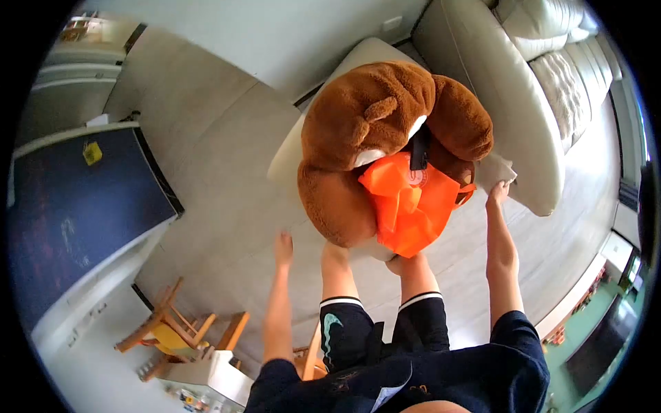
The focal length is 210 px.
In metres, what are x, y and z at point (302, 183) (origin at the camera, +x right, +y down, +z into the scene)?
(-0.071, -0.073, 0.515)

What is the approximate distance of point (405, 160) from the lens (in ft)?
1.82

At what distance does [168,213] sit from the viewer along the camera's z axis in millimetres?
1253

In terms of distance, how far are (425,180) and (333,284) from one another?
440 millimetres

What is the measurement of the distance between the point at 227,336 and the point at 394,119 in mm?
1785

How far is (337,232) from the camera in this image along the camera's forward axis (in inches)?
21.15

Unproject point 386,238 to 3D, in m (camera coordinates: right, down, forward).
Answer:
(0.174, 0.078, 0.652)

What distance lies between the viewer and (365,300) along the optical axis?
1.32 m

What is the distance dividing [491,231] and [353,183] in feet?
1.29

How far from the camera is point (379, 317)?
142.8 centimetres

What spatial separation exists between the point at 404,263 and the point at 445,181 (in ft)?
1.03

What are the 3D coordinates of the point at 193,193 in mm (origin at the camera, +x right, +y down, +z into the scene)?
(-948, -141, 1237)

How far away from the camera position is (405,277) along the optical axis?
0.68m

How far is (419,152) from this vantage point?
583 mm

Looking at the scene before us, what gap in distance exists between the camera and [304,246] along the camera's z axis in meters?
1.31

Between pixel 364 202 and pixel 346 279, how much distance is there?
26.6 centimetres

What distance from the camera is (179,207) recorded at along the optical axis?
1.24m

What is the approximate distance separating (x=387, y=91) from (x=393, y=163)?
0.21 meters
